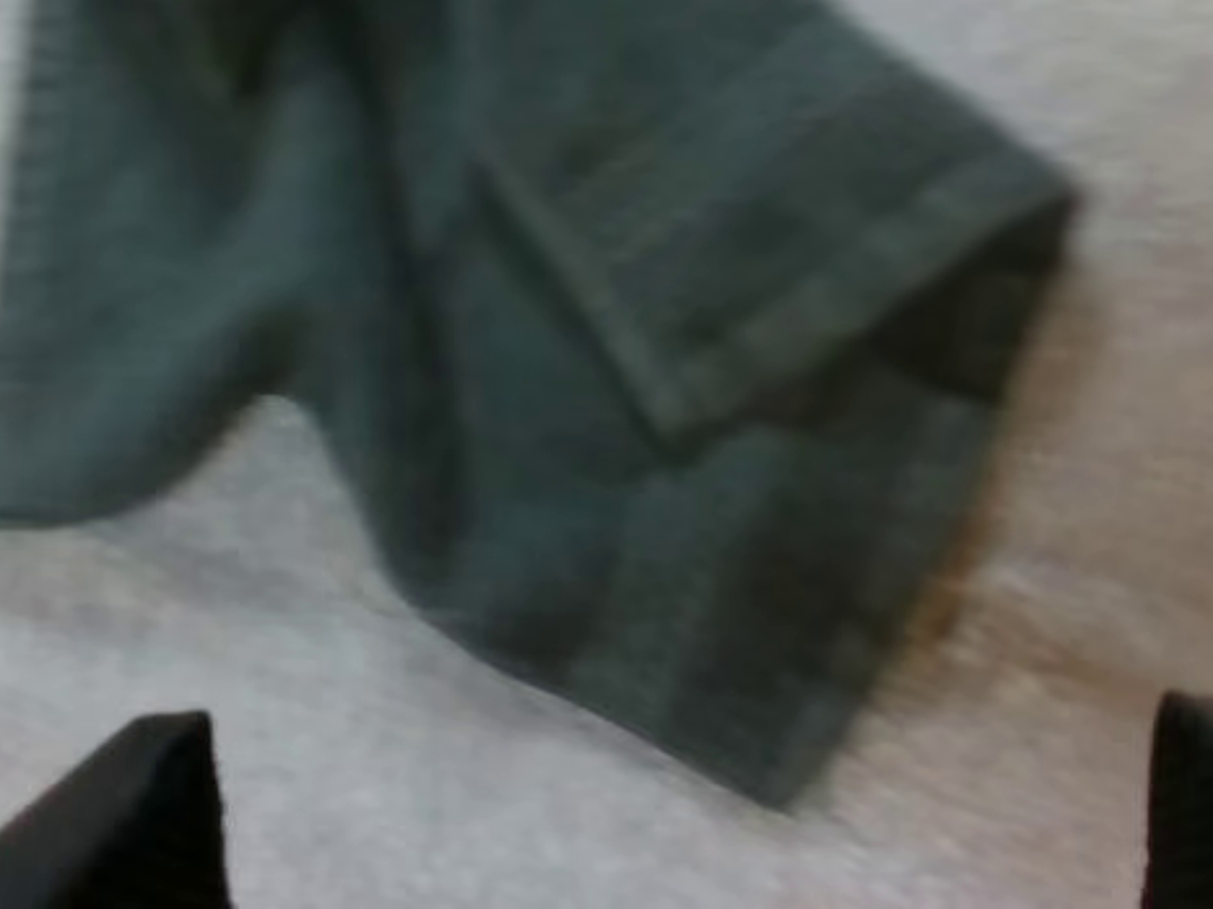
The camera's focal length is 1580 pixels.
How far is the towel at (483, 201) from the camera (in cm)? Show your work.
Physical size ≈ 26.3 cm
Edge pixels: (28, 47), (1005, 378)
Size in the image = √((1005 − 28)² + (378 − 47)²) = 1032 px
Distance from the camera = focal length × physical size / size in the image = 1580 × 26.3 / 1032 = 40.3 cm
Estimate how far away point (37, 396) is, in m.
0.408
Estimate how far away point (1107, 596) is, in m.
0.376
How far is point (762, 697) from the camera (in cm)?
37.7
